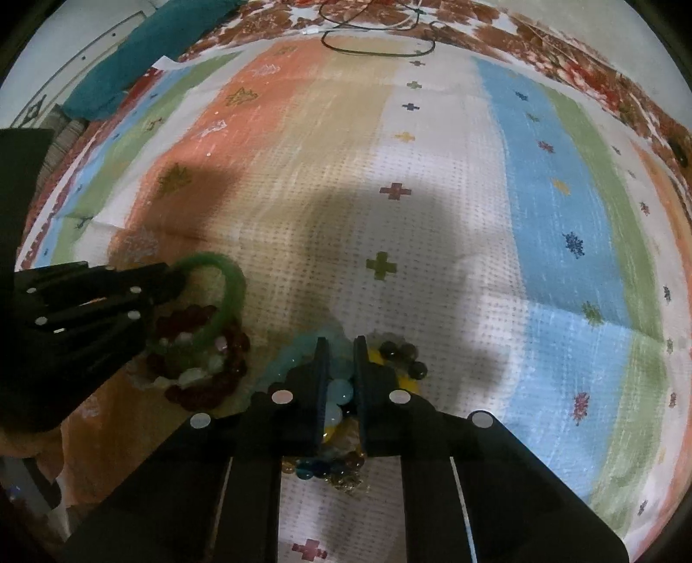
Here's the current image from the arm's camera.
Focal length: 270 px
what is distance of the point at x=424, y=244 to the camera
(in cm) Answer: Its depth is about 14.4 cm.
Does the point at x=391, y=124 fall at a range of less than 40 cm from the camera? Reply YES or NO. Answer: YES
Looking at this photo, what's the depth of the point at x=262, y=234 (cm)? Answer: I'd say 15.7 cm.
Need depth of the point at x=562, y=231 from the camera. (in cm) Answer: Looks like 14.5 cm.
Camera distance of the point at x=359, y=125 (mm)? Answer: Approximately 192 mm.
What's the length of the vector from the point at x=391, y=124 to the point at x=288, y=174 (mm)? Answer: About 96 mm.
